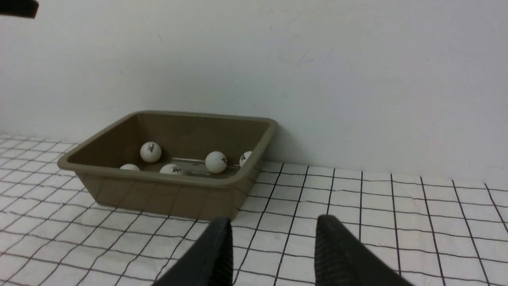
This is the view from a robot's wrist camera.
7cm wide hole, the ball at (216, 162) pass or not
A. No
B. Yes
B. Yes
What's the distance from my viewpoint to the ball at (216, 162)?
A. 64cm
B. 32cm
A. 64cm
